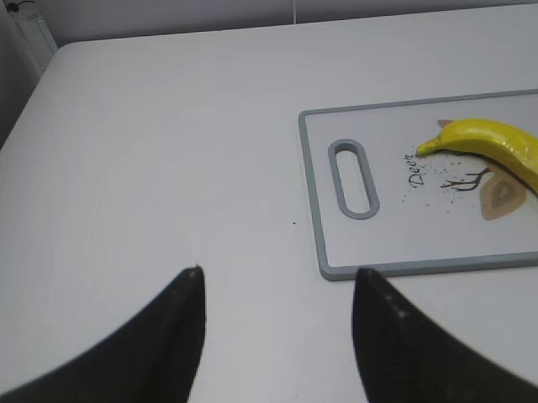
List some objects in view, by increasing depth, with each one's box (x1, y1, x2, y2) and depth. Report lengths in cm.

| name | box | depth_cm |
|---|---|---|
| white cutting board | [299, 92, 538, 280] | 39.6 |
| yellow banana | [416, 119, 538, 192] | 40.8 |

